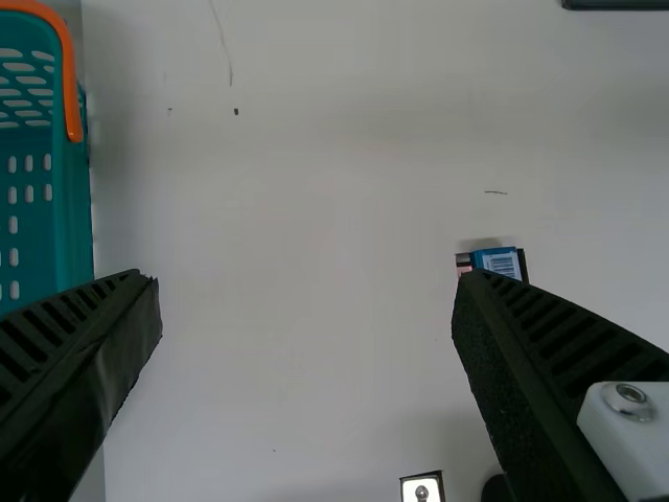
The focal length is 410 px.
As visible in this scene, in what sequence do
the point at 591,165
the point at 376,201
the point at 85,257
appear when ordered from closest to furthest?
the point at 85,257
the point at 376,201
the point at 591,165

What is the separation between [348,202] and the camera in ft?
1.230

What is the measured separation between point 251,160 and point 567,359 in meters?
0.329

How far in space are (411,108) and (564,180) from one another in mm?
173

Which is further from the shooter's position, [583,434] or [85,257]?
[85,257]

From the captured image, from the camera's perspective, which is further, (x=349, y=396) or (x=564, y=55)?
(x=564, y=55)

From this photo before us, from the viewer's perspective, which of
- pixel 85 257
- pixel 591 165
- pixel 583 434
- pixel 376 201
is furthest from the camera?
pixel 591 165

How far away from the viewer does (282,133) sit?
376mm

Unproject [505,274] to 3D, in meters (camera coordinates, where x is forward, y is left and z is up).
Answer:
(0.363, -0.152, -0.027)

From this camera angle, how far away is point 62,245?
0.273 m

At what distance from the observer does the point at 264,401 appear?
0.339 meters

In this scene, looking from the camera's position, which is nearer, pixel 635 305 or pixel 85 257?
pixel 85 257

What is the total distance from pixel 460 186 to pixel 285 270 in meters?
0.185

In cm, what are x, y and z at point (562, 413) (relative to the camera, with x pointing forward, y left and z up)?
(6.8, -3.9, -2.9)

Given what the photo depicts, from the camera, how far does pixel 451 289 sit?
376 mm

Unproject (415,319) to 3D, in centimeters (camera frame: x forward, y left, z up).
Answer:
(36.7, -7.3, -6.8)

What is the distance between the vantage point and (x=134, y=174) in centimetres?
35.2

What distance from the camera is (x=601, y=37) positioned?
443 millimetres

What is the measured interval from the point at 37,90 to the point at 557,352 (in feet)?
1.651

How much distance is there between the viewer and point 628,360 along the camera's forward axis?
0.076 m

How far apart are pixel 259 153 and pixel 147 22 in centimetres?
16.2

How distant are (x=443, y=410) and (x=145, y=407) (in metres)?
0.251

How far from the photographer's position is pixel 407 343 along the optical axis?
36.3cm
